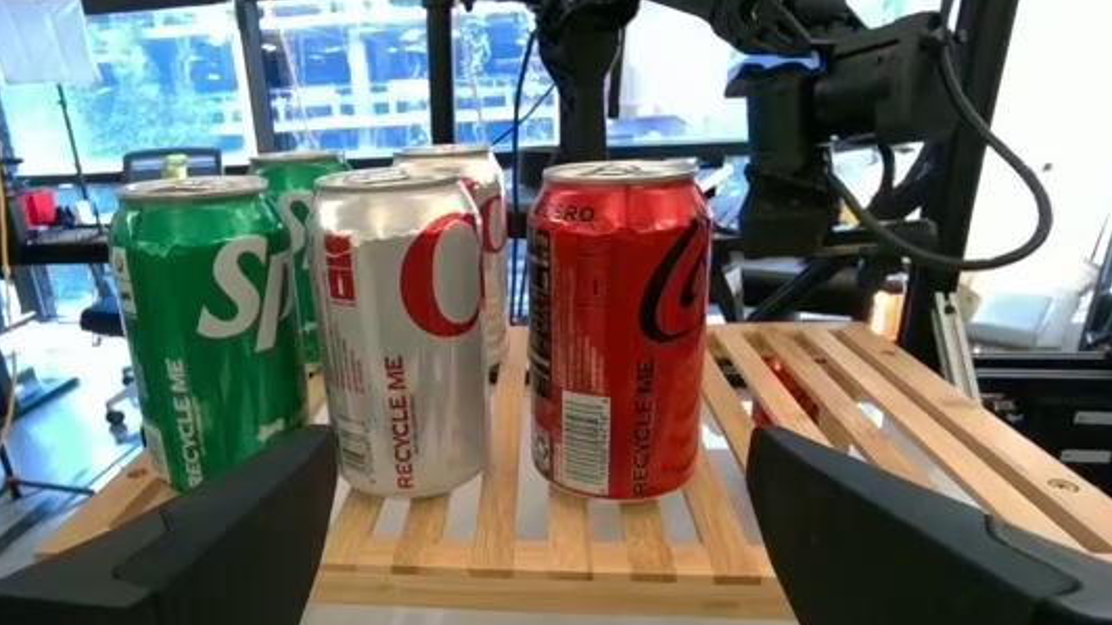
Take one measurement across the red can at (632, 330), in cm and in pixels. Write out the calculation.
Actual span ≈ 6.0 cm
Opposite edges: (531, 330), (703, 330)
Span in the image = 703 - 531 = 172 px
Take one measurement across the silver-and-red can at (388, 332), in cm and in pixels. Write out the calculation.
Actual span ≈ 5.8 cm
Opposite edges: (323, 335), (482, 329)
Span in the image = √((482 - 323)² + (335 - 329)²) = 159 px
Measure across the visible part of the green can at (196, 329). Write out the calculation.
Actual span ≈ 6.0 cm
Opposite edges: (130, 342), (297, 310)
Span in the image = √((297 - 130)² + (342 - 310)²) = 170 px
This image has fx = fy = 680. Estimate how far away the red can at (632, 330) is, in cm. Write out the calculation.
Depth = focal length × actual span / span in the image = 680 × 6.0 / 172 = 23.7 cm
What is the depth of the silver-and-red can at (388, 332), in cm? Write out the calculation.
Depth = focal length × actual span / span in the image = 680 × 5.8 / 159 = 24.8 cm
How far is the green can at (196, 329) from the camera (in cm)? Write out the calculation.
Depth = focal length × actual span / span in the image = 680 × 6.0 / 170 = 24.0 cm
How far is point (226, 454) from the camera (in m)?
0.258
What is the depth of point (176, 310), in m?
0.237
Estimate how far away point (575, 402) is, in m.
0.243
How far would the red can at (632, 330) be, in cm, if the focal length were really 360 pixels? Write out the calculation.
Depth = focal length × actual span / span in the image = 360 × 6.0 / 172 = 12.6 cm
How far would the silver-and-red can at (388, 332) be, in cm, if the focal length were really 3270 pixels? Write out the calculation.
Depth = focal length × actual span / span in the image = 3270 × 5.8 / 159 = 119.3 cm
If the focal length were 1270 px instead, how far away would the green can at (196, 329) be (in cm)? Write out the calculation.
Depth = focal length × actual span / span in the image = 1270 × 6.0 / 170 = 44.8 cm
